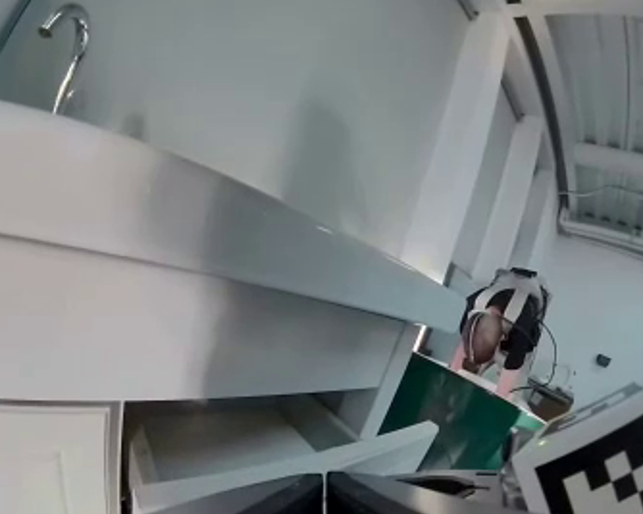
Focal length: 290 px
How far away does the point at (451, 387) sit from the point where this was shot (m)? 0.4 metres
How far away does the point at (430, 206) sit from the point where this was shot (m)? 1.3 metres
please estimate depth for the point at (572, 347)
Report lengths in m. 2.8 metres
